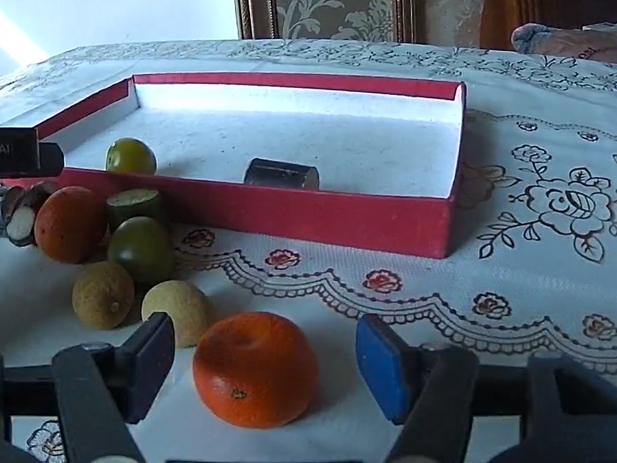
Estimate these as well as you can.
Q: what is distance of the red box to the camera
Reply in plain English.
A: It's roughly 10.1 inches from the lens.
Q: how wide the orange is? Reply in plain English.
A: Somewhere near 1.7 inches.
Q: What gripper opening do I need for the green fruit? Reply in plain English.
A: It's about 1.4 inches across.
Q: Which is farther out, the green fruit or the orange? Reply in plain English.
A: It would be the green fruit.
